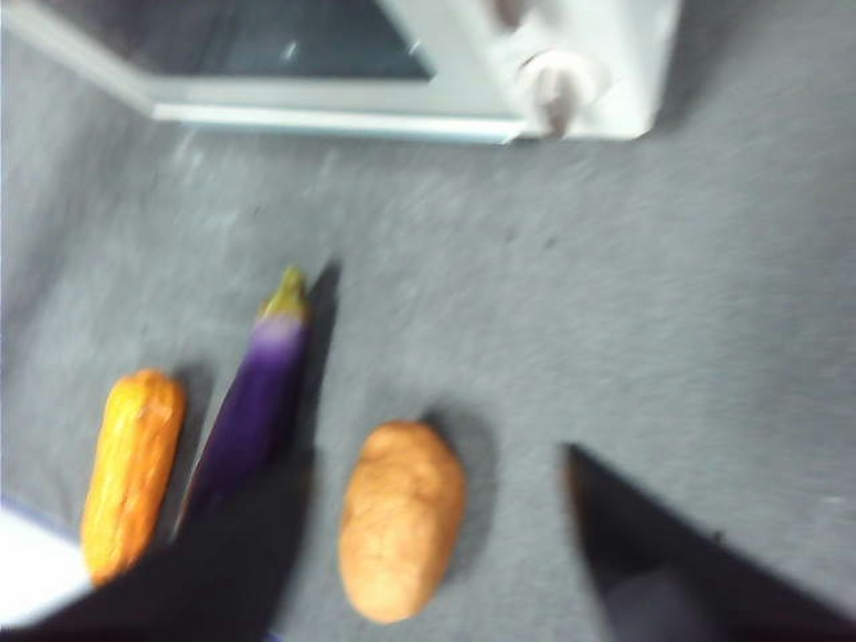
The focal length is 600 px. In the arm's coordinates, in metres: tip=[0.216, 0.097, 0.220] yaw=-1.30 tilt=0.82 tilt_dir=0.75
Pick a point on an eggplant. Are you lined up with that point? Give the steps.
Eggplant: pixel (254, 403)
Going straight down, the gripper lands at: (616, 504)
Offset right in the picture ≈ -0.190 m
Offset up in the picture ≈ 0.055 m
Picture right, in the arm's axes = (cos(yaw), sin(yaw)) = (cos(-1.30), sin(-1.30)) = (0.267, -0.964)
Picture up, in the arm's axes = (-sin(yaw), cos(yaw)) = (0.964, 0.267)
Move = offset right · picture right + offset up · picture up = -0.190 · (0.267, -0.964) + 0.055 · (0.964, 0.267) = (0.002, 0.198) m
Goal = tip + move = (0.216, 0.097) + (0.002, 0.198) = (0.218, 0.295) m
Distance to move = √(0.002² + 0.198²) = 0.198 m
Lined up (within 0.02 m)? 0.198 ≥ 0.02, so no
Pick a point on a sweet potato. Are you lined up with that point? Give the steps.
Sweet potato: pixel (397, 520)
Going straight down, the gripper lands at: (616, 504)
Offset right in the picture ≈ -0.087 m
Offset up in the picture ≈ -0.009 m
Picture right, in the arm's axes = (cos(yaw), sin(yaw)) = (cos(-1.30), sin(-1.30)) = (0.267, -0.964)
Picture up, in the arm's axes = (-sin(yaw), cos(yaw)) = (0.964, 0.267)
Move = offset right · picture right + offset up · picture up = -0.087 · (0.267, -0.964) + (-0.009) · (0.964, 0.267) = (-0.032, 0.081) m
Goal = tip + move = (0.216, 0.097) + (-0.032, 0.081) = (0.184, 0.178) m
Distance to move = √((-0.032)² + 0.081²) = 0.087 m
Lined up (within 0.02 m)? 0.087 ≥ 0.02, so no
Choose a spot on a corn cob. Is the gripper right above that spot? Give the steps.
Corn cob: pixel (130, 468)
Going straight down, the gripper lands at: (616, 504)
Offset right in the picture ≈ -0.279 m
Offset up in the picture ≈ 0.020 m
Picture right, in the arm's axes = (cos(yaw), sin(yaw)) = (cos(-1.30), sin(-1.30)) = (0.267, -0.964)
Picture up, in the arm's axes = (-sin(yaw), cos(yaw)) = (0.964, 0.267)
Move = offset right · picture right + offset up · picture up = -0.279 · (0.267, -0.964) + 0.020 · (0.964, 0.267) = (-0.055, 0.274) m
Goal = tip + move = (0.216, 0.097) + (-0.055, 0.274) = (0.161, 0.371) m
Distance to move = √((-0.055)² + 0.274²) = 0.279 m
Lined up (within 0.02 m)? 0.279 ≥ 0.02, so no
